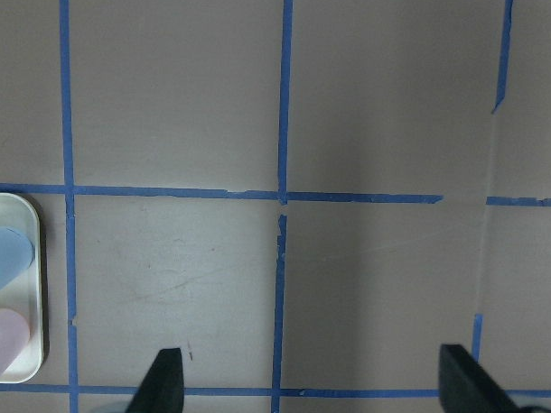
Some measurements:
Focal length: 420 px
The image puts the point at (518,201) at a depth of 19.0 inches.
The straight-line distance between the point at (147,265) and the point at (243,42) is 10.7 inches.
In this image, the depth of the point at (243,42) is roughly 17.8 inches.
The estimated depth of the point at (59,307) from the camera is 19.1 inches.
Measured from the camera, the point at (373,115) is 18.4 inches away.
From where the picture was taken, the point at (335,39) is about 17.9 inches away.
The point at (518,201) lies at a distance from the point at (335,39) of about 11.1 inches.
